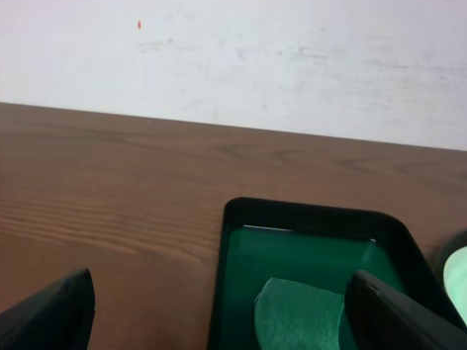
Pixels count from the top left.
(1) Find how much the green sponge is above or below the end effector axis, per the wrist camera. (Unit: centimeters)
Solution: down by 12.7
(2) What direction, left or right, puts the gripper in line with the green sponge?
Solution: right
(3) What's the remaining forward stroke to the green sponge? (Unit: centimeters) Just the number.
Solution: 10.1
